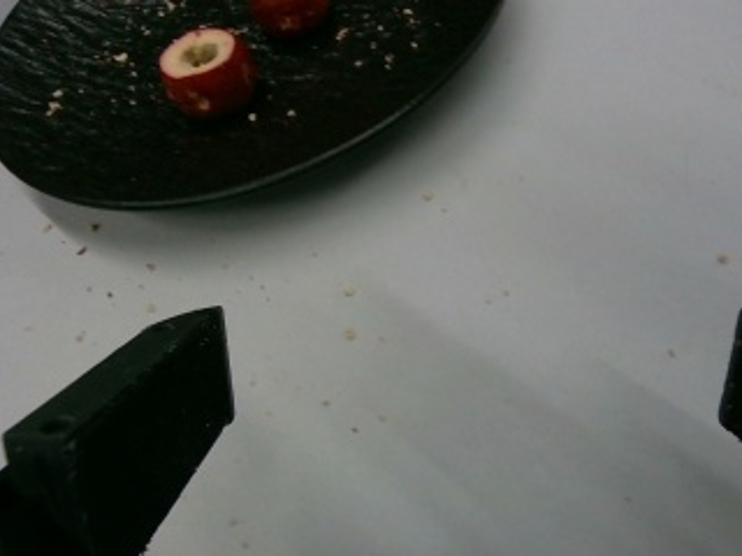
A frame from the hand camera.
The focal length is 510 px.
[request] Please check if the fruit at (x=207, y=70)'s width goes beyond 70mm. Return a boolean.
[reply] False
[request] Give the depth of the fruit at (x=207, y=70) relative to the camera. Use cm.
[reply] 16.1cm
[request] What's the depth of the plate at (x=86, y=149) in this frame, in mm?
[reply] 172mm
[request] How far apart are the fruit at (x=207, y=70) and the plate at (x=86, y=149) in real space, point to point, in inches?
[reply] 2.1in
